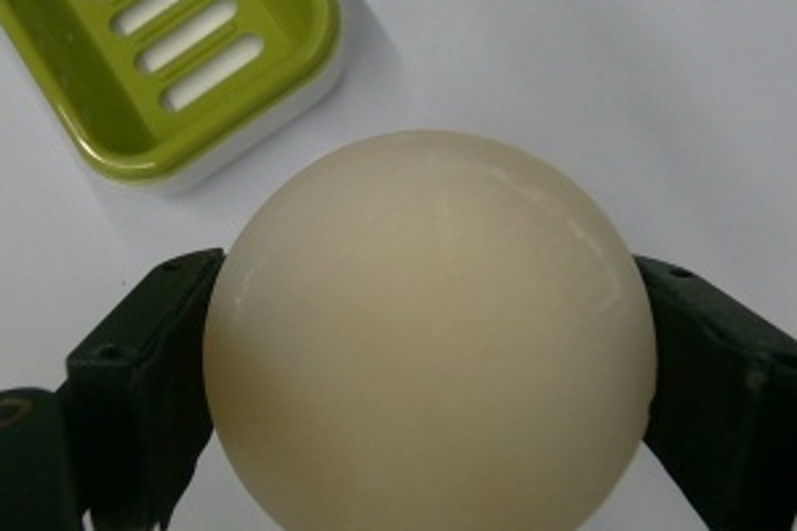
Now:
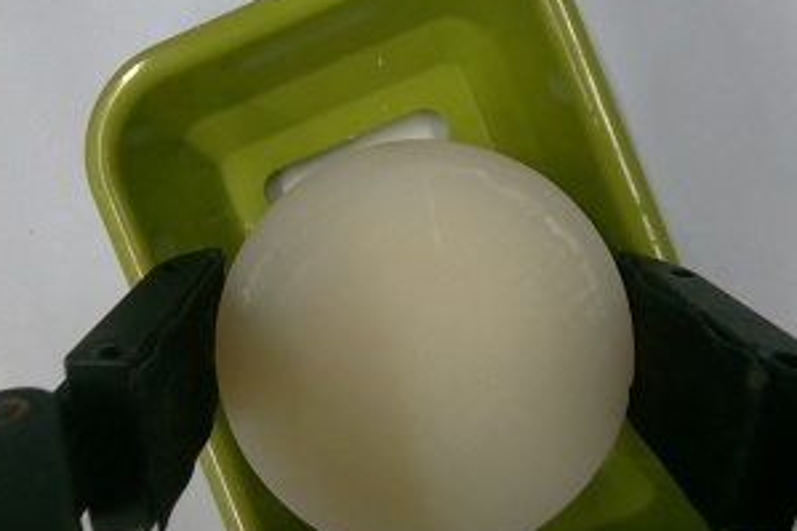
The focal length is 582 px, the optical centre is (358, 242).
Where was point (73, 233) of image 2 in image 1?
out of view
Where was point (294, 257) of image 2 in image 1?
moved
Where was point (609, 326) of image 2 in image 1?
moved
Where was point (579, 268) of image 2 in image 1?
moved
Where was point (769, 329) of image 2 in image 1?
on the gripper
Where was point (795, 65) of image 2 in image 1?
out of view
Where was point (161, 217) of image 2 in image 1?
out of view
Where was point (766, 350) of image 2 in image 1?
on the gripper
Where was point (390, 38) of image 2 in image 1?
out of view
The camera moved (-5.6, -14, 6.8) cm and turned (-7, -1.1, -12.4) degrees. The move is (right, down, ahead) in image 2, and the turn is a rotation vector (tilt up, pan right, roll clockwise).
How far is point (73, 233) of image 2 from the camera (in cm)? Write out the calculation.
Same point in image 1: out of view, so can't triangulate
Depth by eye ≈ 14.5 cm
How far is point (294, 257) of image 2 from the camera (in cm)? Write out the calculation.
Same point in image 1: it moved, so can't triangulate
Depth by eye ≈ 7.8 cm
